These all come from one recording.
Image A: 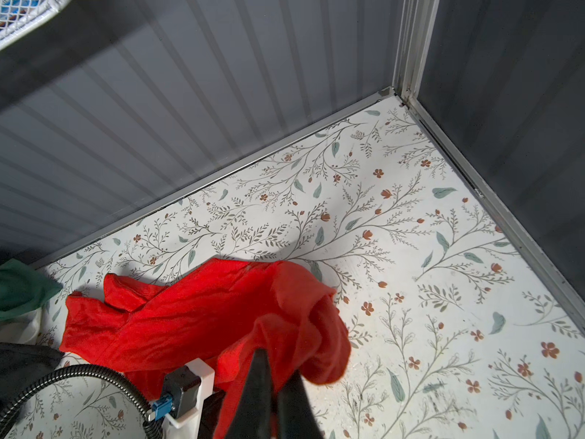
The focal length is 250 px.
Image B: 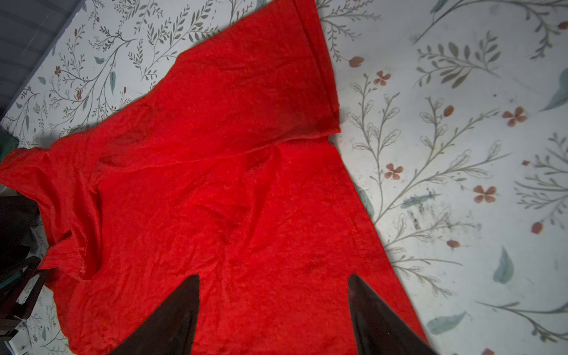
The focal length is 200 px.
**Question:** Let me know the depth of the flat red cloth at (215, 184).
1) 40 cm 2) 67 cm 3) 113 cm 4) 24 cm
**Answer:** 4

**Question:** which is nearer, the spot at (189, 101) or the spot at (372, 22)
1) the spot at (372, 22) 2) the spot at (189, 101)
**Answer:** 1

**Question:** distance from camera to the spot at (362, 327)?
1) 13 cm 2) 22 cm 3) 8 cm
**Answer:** 3

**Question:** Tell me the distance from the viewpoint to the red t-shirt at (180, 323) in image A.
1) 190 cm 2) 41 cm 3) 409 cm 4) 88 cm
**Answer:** 2

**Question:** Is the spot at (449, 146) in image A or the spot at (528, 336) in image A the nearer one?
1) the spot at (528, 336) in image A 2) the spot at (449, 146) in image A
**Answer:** 1

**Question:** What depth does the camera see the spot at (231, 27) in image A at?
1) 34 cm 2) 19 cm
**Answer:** 1

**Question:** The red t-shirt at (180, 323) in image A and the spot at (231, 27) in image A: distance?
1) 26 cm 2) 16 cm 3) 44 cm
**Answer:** 3

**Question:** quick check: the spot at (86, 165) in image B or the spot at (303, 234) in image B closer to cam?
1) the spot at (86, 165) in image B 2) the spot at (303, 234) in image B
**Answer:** 2

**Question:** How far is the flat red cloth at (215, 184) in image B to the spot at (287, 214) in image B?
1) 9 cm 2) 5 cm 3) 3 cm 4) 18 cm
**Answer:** 1

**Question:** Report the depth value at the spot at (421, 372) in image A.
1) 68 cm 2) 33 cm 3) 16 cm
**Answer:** 2

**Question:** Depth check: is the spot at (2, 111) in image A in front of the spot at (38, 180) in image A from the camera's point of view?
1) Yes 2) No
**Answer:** 1

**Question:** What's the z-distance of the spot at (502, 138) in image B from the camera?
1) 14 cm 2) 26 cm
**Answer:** 1

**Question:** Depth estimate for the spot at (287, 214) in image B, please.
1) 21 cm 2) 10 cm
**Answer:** 1

